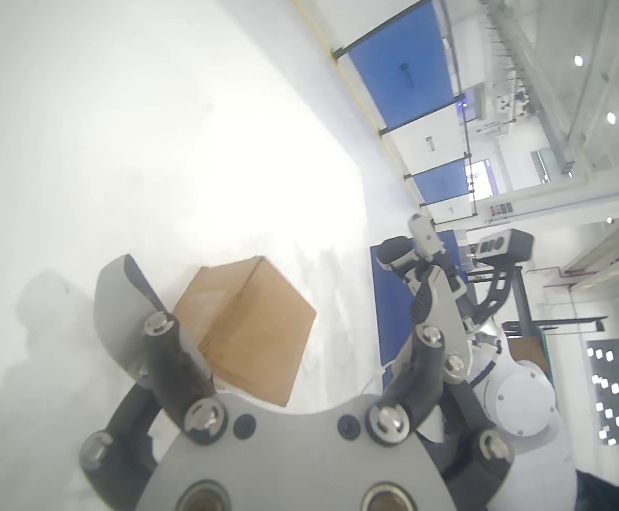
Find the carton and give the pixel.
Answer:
[247, 324]

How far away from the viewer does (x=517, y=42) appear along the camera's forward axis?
154.59 inches

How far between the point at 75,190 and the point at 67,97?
0.072 m

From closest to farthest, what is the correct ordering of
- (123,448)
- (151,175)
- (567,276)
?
(123,448) < (151,175) < (567,276)

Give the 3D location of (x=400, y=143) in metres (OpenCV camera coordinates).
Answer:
(1.407, -1.724, 3.808)

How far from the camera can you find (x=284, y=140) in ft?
1.291

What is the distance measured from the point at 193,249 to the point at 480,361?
1.154 feet

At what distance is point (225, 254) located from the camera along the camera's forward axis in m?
0.258

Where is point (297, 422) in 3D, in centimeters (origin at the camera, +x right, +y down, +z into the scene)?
(-0.3, 4.1, 5.9)

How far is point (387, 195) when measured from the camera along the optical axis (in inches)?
143.89

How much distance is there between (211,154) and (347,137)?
8.852 ft

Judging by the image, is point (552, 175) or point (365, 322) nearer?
point (365, 322)

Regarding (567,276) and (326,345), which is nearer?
(326,345)

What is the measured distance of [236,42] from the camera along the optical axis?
33.5 cm

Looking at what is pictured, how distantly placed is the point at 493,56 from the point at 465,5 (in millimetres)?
1033

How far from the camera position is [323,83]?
2.357m

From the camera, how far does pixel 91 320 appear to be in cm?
15.3

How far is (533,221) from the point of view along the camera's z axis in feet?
15.116
